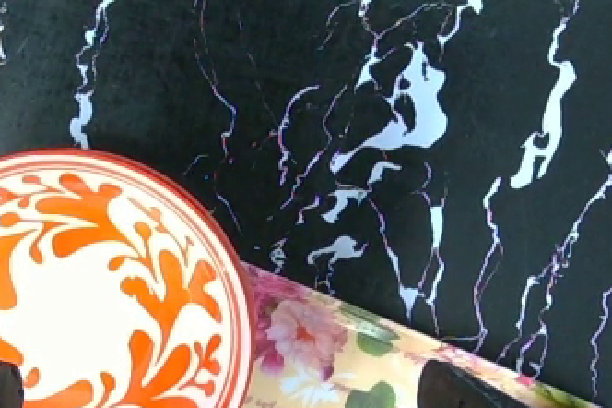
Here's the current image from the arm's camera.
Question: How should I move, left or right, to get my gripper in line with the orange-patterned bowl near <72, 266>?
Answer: left

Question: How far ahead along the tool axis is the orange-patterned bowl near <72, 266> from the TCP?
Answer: 9.0cm

